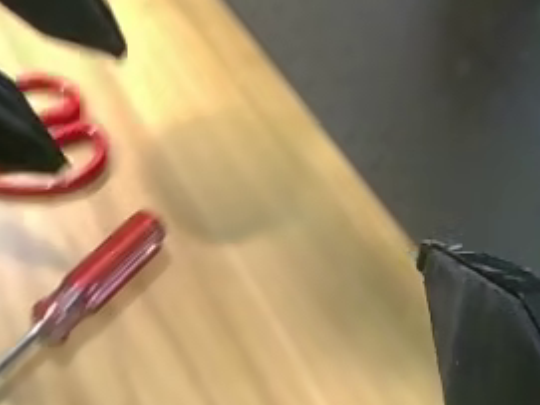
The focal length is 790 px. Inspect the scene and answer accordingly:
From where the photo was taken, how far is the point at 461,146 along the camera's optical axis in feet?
1.343

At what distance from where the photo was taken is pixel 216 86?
519 millimetres

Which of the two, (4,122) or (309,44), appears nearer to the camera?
(4,122)

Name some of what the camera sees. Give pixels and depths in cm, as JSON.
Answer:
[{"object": "screwdriver", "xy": [94, 280], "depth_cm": 38.9}, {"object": "scissors", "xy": [96, 156], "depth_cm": 45.3}]

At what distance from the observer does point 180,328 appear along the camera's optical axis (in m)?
0.399

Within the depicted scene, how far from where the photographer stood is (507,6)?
1.180ft

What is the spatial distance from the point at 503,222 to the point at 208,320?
0.150 metres

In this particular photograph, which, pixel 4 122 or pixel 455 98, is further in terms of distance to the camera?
pixel 455 98

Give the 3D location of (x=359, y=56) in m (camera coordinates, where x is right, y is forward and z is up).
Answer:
(0.048, 0.457, 0.081)

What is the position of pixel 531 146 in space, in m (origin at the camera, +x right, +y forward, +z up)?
(0.112, 0.371, 0.024)

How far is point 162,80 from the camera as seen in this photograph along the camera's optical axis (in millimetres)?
514

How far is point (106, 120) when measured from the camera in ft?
1.582

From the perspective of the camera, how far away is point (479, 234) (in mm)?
416

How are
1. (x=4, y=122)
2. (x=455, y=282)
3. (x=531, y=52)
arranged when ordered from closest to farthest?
(x=455, y=282) → (x=4, y=122) → (x=531, y=52)

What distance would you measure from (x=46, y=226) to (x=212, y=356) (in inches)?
4.59

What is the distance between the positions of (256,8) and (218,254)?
0.620 feet

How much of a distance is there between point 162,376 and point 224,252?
8.4 centimetres

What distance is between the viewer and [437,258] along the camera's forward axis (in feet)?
0.419
